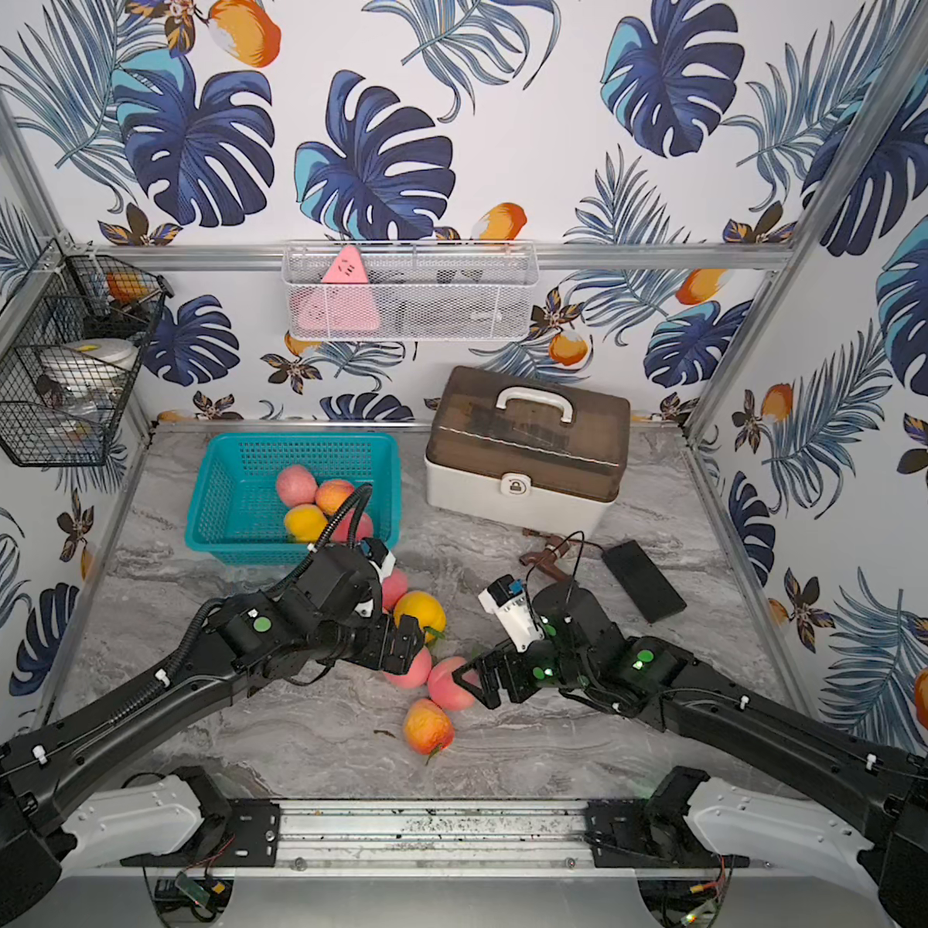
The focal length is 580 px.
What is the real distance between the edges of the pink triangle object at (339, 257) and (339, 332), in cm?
11.4
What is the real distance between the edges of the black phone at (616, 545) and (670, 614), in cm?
14.0
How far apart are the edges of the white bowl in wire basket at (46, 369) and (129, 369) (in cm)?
11.7
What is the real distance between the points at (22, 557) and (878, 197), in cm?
132.9
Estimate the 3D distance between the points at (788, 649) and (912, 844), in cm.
66.1
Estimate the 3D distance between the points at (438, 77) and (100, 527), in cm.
94.9
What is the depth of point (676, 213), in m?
0.917
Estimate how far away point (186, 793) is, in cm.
64.8
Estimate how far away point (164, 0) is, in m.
0.705
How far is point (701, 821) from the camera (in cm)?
62.2
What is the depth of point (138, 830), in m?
0.560
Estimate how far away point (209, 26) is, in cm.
72.2
